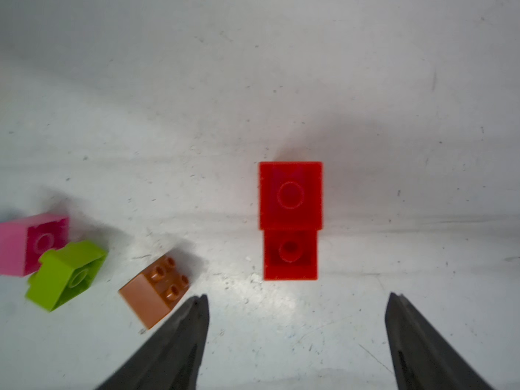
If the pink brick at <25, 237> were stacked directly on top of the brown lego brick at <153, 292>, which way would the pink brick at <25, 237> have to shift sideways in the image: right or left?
right
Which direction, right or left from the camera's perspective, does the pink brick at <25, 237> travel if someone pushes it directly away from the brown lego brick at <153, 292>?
left
